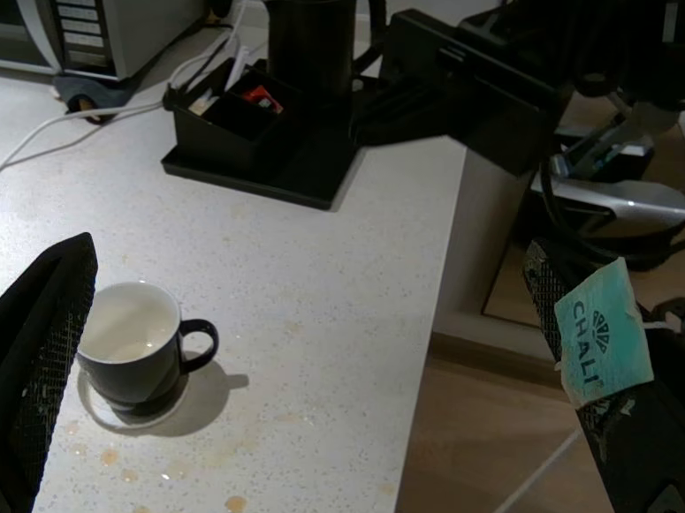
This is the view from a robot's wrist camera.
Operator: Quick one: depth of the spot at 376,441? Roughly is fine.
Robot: 50 centimetres
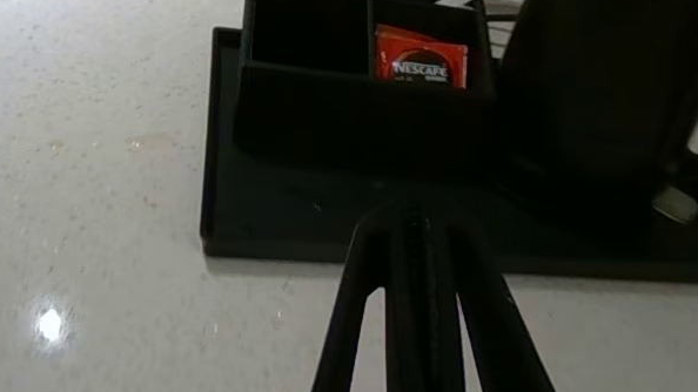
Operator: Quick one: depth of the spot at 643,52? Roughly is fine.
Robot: 41 centimetres
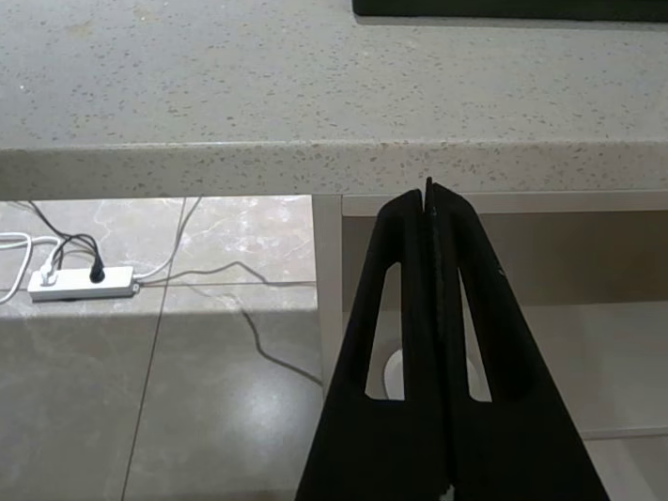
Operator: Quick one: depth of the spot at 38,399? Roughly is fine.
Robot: 115 centimetres
